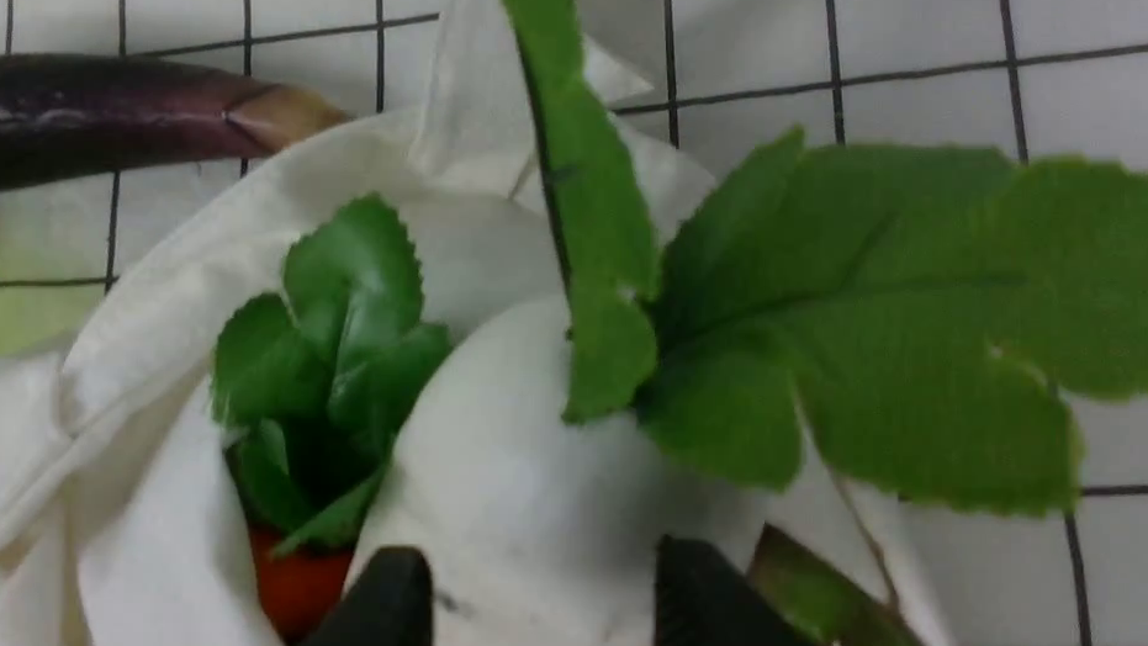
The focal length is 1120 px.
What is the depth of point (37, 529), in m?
0.22
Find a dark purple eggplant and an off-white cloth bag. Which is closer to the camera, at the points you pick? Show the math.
Dark purple eggplant: at (73, 115), depth ≈ 35.2 cm
Off-white cloth bag: at (96, 515), depth ≈ 22.0 cm
Depths: 22.0 < 35.2
Answer: off-white cloth bag
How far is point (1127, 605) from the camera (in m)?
0.28
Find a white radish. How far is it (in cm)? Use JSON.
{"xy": [528, 515], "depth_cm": 13.6}
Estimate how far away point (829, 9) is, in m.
0.33
